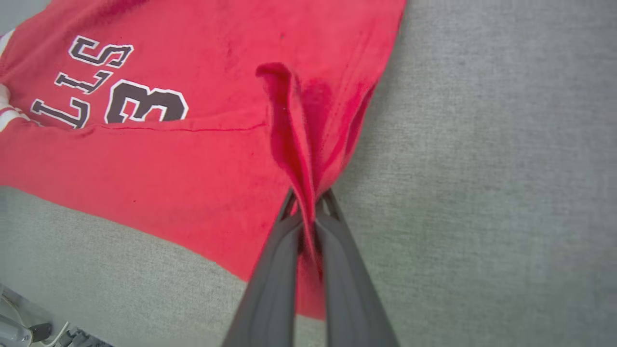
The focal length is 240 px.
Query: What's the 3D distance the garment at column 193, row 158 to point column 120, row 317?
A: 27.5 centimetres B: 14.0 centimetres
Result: B
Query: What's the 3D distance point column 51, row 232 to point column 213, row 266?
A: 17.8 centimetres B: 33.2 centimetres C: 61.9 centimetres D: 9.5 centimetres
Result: A
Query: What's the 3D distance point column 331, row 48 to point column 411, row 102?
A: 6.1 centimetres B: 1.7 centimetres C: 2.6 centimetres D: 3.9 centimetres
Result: A
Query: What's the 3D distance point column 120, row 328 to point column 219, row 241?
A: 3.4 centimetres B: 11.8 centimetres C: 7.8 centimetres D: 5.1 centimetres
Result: B
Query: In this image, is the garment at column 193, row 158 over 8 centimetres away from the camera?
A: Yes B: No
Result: A
